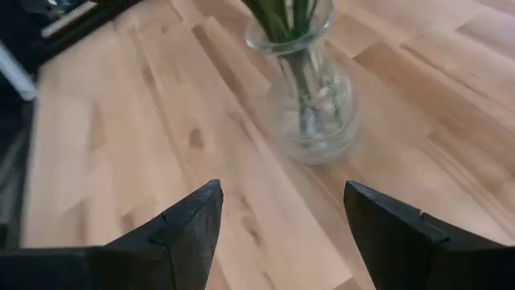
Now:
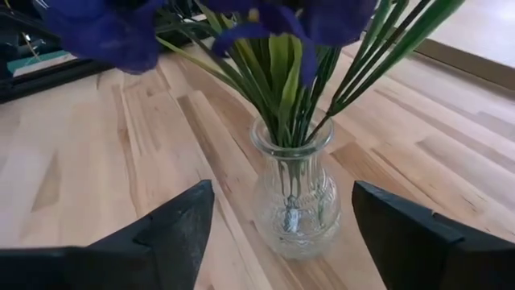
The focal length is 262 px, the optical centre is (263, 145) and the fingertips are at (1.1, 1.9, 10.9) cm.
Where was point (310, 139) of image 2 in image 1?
[309, 27]
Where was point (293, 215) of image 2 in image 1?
[308, 118]
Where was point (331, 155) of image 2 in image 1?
[354, 60]
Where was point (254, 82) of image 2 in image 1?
out of view
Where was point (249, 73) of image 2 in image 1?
out of view
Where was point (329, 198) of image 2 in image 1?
[343, 99]
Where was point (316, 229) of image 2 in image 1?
[335, 128]
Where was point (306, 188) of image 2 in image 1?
[315, 84]
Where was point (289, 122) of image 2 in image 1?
[279, 11]
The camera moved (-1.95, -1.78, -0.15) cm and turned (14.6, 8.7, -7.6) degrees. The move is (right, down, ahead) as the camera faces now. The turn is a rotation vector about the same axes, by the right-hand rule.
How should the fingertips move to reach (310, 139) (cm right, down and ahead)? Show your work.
Match in image 1: (309, 27)
Lens distortion: small
Without the rotation = (309, 27) rotated by (-14.6, -8.7, 7.6) degrees = (276, 106)
Shift in x = 276 − 310 = -34 px
Pixels from centre = 276 − 263 = 13 px
Depth = (focal length × move right − pixels from centre × move ahead) / shift = (262 × (-1.95) − 13 × (-0.15)) / (-34) = (-510.9 − (-1.95)) / (-34) = -508.95 / (-34) = 15.0 cm
Right of the camera = (x − centre x) × depth / focal length = (310 − 263) × 15.0 / 262 = 2.7 cm
Down from the camera = (y − centre y) × depth / focal length = (139 − 145) × 15.0 / 262 = -0.3 cm
From the fingertips = (right, down, depth) − fingertips = (2.7, -0.3, 15.0) − (1.1, 1.9, 10.9) = (1.6, -2.2, 4.1) cm
Is that point where the fingertips would close? no
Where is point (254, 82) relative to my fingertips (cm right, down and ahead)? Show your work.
Match in image 1: out of view, so can't triangulate
Estimated depth ≈ 12.0 cm
Right of the camera = (x − centre x) × depth / focal length = (254 − 263) × 12.0 / 262 = -0.4 cm
Down from the camera = (y − centre y) × depth / focal length = (82 − 145) × 12.0 / 262 = -2.9 cm
From the fingertips = (right, down, depth) − fingertips = (-0.4, -2.9, 12.0) − (1.1, 1.9, 10.9) = (-1.5, -4.8, 1.1) cm
Is that point where the fingertips would close? no
